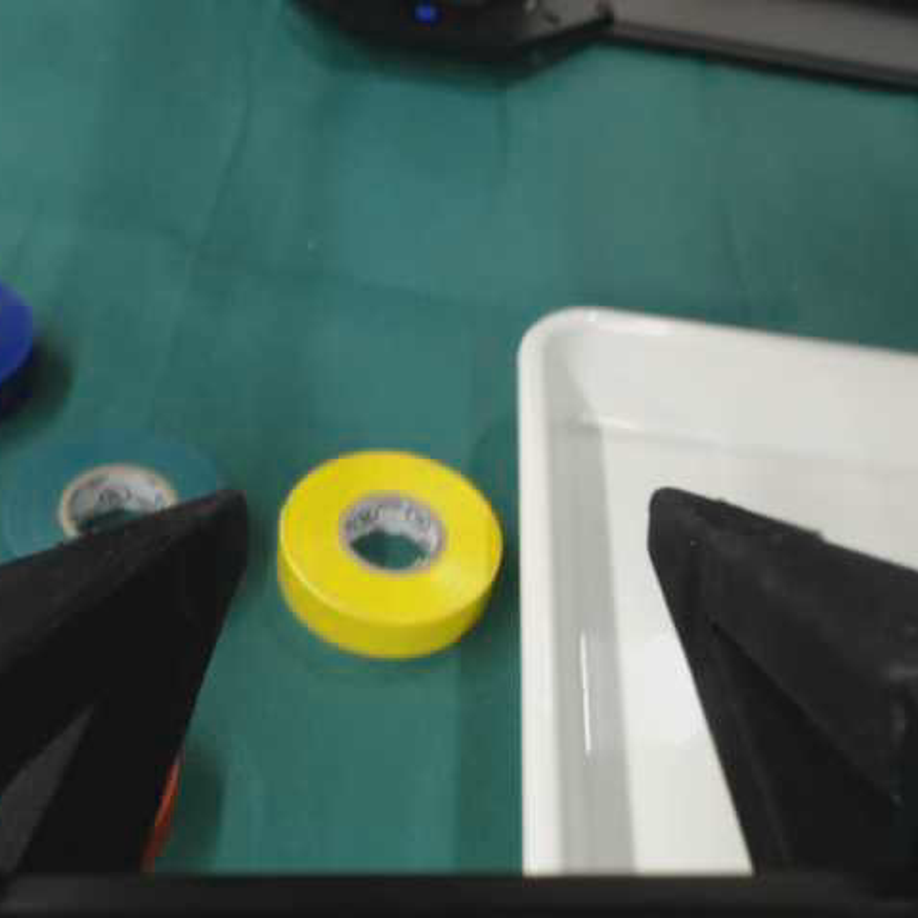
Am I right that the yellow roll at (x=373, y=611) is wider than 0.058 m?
yes
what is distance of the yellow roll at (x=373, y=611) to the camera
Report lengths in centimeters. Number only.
38.7
